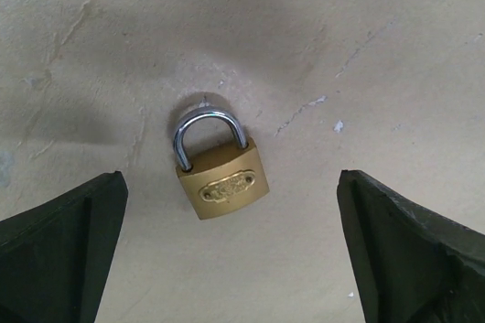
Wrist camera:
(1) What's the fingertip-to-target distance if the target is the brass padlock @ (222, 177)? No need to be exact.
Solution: Approximately 3 cm
